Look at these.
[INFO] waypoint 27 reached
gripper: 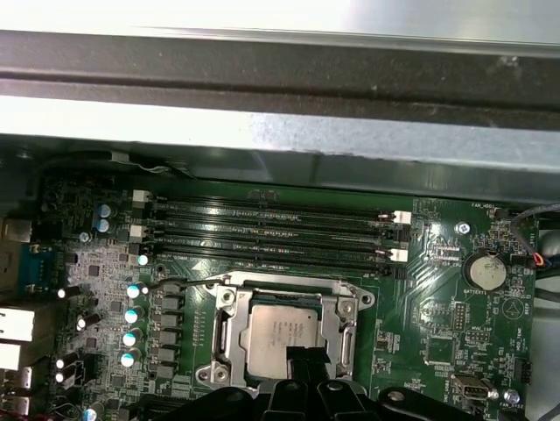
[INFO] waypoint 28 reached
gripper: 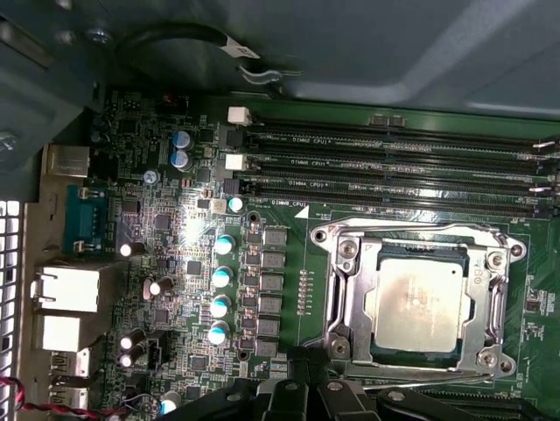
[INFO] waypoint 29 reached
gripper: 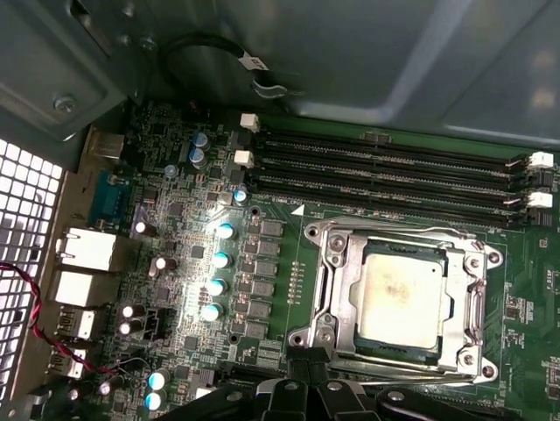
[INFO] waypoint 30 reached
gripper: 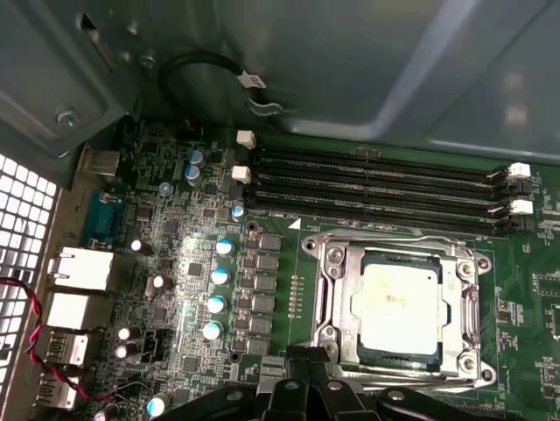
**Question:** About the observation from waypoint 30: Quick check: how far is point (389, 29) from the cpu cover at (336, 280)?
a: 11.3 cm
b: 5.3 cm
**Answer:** a

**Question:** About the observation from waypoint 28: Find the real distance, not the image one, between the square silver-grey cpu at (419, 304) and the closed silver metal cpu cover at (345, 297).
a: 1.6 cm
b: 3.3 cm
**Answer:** b

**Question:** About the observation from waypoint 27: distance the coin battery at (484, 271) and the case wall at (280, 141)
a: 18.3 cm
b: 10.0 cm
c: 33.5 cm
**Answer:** a

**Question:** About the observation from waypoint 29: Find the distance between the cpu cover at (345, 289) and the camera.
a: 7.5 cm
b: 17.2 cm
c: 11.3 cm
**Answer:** b

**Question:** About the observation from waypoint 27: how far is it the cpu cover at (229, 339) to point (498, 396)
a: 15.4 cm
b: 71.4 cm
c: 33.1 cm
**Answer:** a

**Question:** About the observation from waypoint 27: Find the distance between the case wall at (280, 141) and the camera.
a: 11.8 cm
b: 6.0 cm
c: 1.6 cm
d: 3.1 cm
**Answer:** b

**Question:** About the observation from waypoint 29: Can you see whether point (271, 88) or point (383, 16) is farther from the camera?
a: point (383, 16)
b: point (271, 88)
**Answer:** b

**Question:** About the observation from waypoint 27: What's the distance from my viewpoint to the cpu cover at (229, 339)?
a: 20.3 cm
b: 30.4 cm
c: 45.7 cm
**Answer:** a

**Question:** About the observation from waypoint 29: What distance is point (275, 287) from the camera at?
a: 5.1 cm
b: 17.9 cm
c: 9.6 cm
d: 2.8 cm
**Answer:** b

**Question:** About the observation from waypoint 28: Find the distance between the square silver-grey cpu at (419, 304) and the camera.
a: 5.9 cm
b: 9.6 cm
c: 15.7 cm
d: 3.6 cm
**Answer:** c

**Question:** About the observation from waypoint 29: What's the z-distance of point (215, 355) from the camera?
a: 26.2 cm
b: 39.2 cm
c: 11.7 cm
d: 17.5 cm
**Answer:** d

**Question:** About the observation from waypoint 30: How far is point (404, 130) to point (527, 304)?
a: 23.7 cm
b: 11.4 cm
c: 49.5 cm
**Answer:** b

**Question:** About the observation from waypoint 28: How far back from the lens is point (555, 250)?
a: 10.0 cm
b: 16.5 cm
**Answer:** b

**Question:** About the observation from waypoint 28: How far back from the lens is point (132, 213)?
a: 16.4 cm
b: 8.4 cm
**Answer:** a

